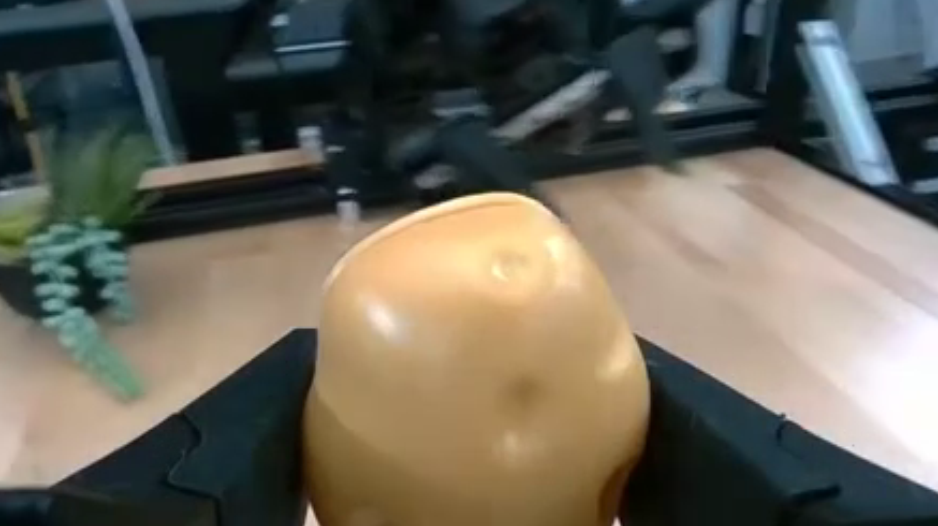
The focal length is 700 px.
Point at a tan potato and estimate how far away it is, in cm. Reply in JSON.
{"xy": [479, 400], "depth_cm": 7.5}
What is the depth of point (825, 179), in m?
0.57
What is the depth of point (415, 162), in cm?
41.2
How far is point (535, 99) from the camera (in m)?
0.41
